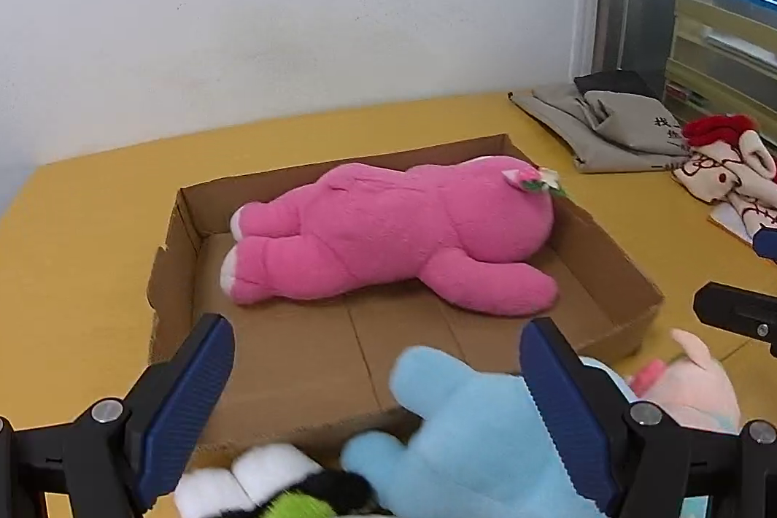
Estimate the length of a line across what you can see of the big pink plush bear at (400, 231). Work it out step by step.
True size ≈ 35.2 cm
Opposite edges: (230, 223), (549, 238)
Size in pixels = √((549 - 230)² + (238 - 223)²) = 319 px
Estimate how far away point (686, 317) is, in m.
0.399
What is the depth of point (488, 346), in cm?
39.3
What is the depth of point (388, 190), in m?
0.446
